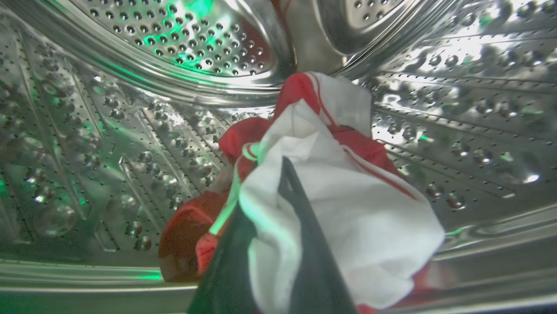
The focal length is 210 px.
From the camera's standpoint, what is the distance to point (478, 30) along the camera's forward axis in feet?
0.754

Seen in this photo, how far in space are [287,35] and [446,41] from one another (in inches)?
7.89

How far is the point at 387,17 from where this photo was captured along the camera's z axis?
28.4 centimetres

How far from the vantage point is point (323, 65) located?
332 mm

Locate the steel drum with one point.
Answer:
[109,131]

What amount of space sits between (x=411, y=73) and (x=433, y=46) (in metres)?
0.041

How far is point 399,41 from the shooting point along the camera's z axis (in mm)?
297

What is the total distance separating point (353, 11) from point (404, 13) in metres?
0.067

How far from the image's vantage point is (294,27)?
288 mm

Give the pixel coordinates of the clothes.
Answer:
(345,206)

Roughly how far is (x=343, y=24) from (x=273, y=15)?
3.79 inches

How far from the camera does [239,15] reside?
11.08 inches

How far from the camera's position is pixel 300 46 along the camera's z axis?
31.0cm

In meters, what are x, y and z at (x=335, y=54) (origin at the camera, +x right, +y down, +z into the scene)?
(0.088, -0.145, 0.320)

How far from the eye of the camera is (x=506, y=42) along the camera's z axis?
8.08 inches

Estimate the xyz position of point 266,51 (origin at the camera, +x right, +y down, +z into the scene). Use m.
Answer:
(-0.015, -0.148, 0.316)
